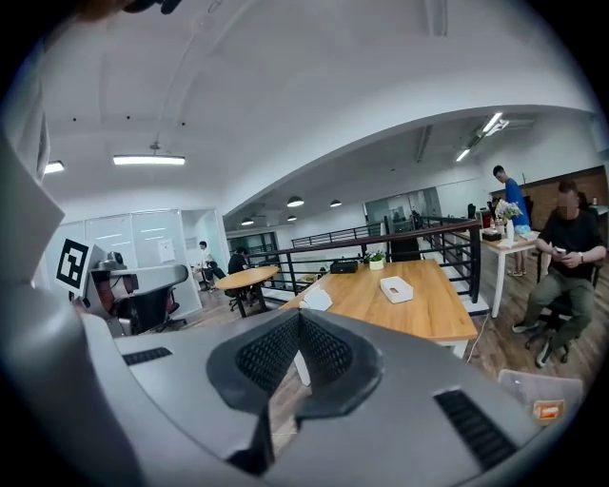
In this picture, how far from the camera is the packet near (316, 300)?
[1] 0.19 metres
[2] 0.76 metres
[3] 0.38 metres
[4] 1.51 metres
[2] 0.76 metres
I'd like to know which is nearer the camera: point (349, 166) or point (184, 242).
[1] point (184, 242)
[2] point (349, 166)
[1] point (184, 242)
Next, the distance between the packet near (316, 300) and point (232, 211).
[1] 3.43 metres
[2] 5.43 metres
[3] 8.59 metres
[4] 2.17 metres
[1] 3.43 metres
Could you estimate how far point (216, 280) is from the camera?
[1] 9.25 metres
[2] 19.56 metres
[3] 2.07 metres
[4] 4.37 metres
[4] 4.37 metres
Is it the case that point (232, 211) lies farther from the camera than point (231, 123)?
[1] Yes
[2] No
[1] Yes
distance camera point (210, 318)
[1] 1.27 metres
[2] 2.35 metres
[2] 2.35 metres
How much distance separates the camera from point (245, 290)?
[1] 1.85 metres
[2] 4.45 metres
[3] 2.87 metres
[3] 2.87 metres
